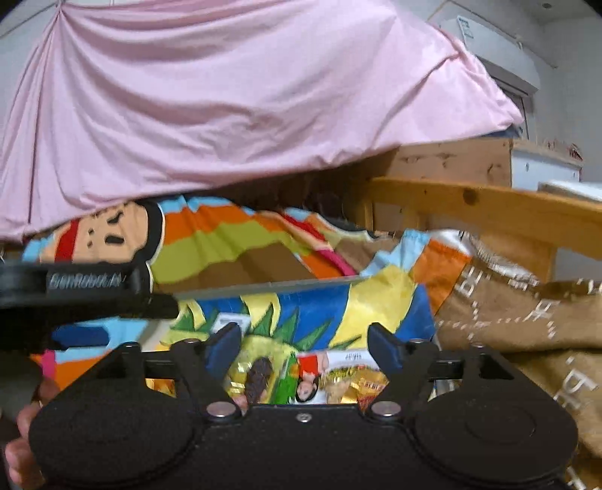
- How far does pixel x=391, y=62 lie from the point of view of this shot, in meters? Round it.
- 0.49 meters.
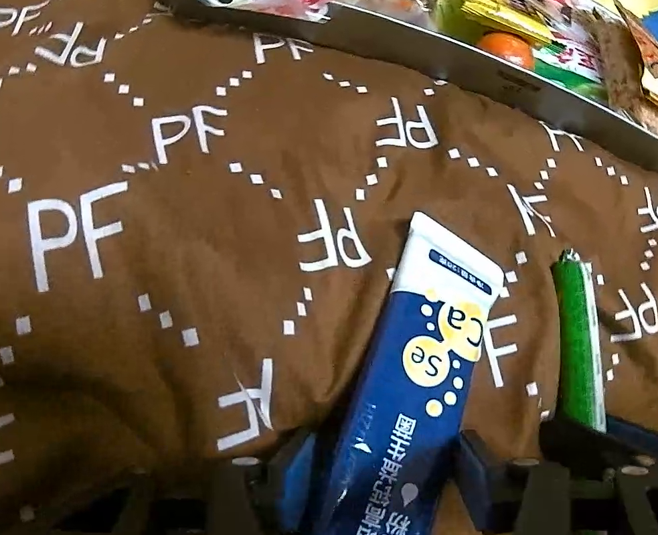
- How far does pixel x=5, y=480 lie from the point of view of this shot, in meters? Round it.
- 0.10 meters.
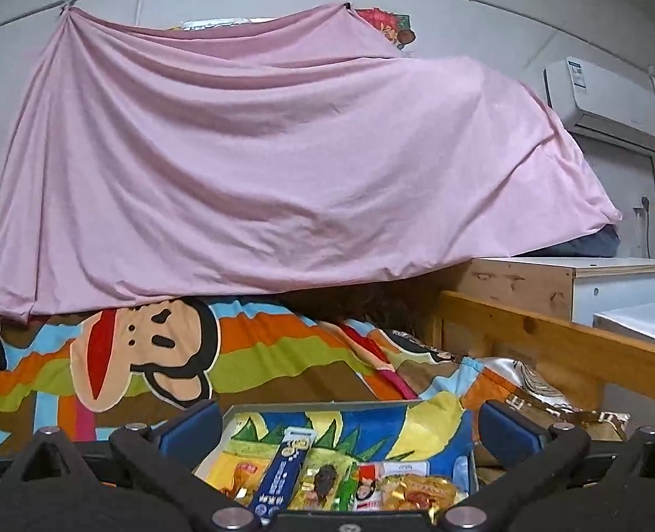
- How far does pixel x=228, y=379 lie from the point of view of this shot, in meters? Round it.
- 0.63 meters.
